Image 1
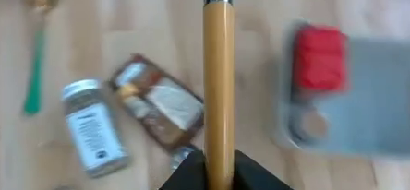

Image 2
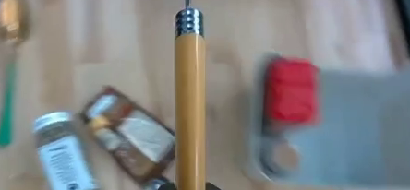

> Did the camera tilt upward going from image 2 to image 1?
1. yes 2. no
2
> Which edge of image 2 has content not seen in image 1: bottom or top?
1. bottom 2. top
2
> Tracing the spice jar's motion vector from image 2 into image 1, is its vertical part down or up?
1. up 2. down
1
